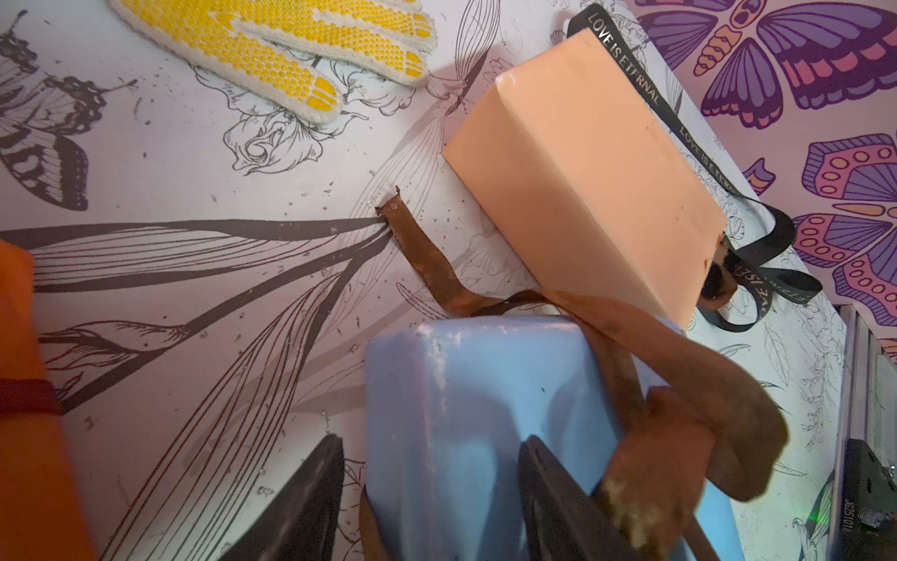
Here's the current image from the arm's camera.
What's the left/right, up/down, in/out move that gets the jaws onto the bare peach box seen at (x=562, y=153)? Right: 2.8 in / up: 2.6 in / forward: 4.7 in
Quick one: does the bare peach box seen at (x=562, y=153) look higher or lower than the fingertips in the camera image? Higher
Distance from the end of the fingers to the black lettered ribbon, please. About 14.7 in
